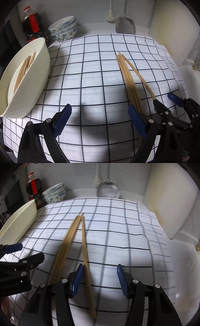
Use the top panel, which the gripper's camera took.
Measured in 3D, the distance from the metal spatula at 124,25 to the black grid at 87,75 is 25.1 cm.
Comparing the metal spatula at 124,25 and the point at 160,101, the more distant object is the metal spatula at 124,25.
Of the point at 72,33 and the point at 59,71, the one with the larger depth is the point at 72,33.
From the lens, the black grid at 87,75 is about 17.7 cm away.
Between the point at 104,60 and the cream bowl at 40,75, the one closer to the camera is the cream bowl at 40,75.
From the point at 59,71 to the cream bowl at 40,75 it is 6.0 cm.
The estimated depth of the point at 102,105 from the camera is 14.1 cm.
